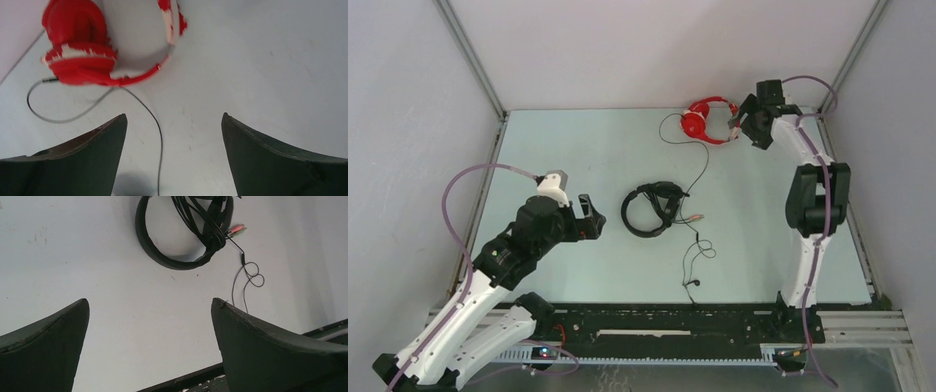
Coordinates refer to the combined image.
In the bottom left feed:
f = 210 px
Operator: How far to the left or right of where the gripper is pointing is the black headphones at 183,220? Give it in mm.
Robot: Right: 62 millimetres
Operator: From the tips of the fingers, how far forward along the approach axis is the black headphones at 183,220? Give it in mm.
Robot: Around 250 millimetres
